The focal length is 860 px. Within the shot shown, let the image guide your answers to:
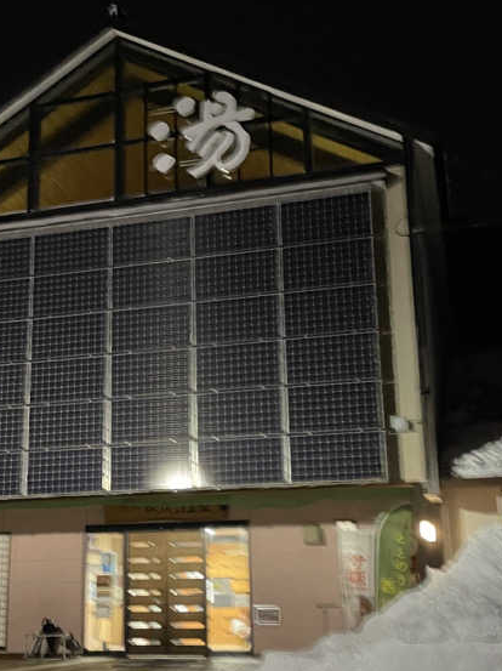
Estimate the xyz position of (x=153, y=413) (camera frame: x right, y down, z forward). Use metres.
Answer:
(-1.95, 1.55, 16.92)

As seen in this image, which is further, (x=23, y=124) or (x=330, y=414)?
(x=23, y=124)

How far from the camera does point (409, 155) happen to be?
1727 centimetres

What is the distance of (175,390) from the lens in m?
16.9

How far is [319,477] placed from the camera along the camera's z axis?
15871mm

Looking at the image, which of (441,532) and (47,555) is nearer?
(441,532)

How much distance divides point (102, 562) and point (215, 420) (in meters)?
5.35

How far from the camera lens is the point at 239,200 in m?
17.8

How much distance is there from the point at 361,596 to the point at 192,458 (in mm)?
4718

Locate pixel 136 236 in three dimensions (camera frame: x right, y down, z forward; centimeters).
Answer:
(-244, -211, 1811)

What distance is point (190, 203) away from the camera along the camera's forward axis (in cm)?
1795

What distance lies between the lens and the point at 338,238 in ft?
56.4

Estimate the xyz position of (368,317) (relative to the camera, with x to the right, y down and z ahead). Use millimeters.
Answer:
(2199, -338, 16563)

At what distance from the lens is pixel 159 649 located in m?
18.8

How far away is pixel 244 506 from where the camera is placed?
18.4 metres

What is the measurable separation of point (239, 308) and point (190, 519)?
16.9ft

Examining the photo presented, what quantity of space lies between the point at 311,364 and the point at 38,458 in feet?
19.1

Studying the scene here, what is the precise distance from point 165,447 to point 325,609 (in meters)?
4.93

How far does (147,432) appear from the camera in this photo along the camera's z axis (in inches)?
663

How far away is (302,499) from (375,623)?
16.0 feet
